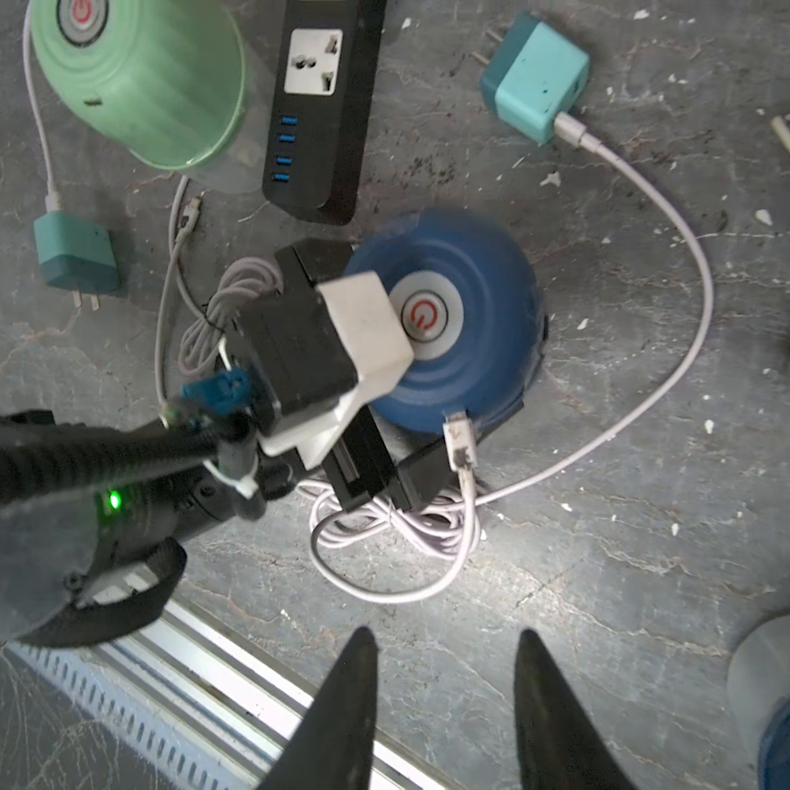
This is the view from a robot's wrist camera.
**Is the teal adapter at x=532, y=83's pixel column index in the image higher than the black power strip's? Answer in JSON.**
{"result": "yes"}

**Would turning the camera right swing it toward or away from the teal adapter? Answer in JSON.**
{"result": "toward"}

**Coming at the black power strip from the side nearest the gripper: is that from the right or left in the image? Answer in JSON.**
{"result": "right"}

